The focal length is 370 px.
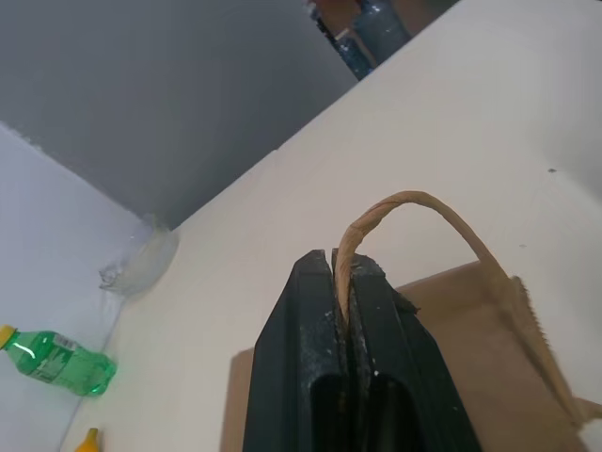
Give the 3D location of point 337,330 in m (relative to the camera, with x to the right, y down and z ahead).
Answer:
(0.006, 0.018, 0.064)

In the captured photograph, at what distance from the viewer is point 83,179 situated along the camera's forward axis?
78.3 centimetres

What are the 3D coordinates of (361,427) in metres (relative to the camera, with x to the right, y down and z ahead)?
(0.010, 0.034, 0.062)

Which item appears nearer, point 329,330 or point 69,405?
point 329,330

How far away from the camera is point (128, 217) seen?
0.83m

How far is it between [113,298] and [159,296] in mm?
151

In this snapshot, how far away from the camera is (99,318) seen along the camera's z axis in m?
0.67

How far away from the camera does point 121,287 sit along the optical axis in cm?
65.5

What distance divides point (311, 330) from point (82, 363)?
0.58 meters

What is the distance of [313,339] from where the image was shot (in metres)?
0.06

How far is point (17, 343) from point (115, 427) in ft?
0.58

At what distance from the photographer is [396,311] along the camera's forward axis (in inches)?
2.71

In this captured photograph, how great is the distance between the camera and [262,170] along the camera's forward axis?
63.6 centimetres

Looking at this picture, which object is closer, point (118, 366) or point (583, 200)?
point (583, 200)

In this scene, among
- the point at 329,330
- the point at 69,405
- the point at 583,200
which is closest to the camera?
the point at 329,330

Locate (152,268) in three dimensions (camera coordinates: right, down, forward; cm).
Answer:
(-26.5, 7.2, 66.0)

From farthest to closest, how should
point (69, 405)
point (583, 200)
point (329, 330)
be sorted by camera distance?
point (69, 405)
point (583, 200)
point (329, 330)

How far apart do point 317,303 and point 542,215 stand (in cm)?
22.1

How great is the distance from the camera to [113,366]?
56.0cm

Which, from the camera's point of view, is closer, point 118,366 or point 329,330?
point 329,330

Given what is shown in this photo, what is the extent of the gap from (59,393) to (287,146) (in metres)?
0.53

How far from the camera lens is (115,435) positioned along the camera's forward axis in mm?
446
